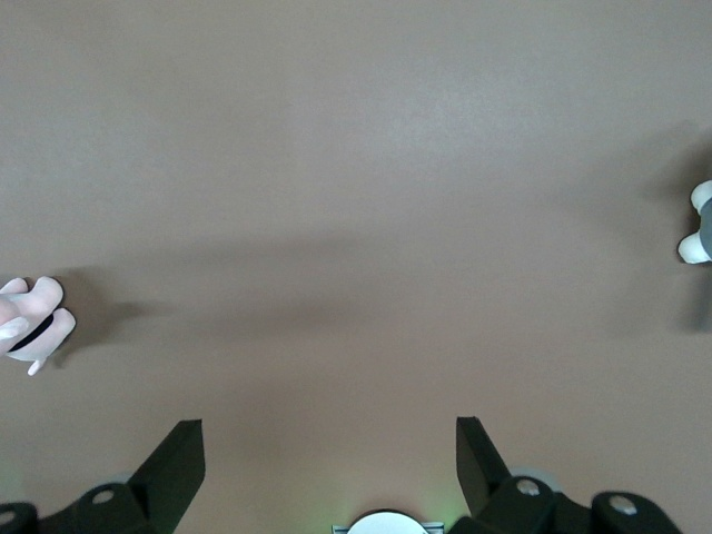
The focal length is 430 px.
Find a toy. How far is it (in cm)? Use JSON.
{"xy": [33, 327], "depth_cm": 58.8}
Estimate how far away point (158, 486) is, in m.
0.12
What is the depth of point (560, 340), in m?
0.63
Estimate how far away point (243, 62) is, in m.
0.56
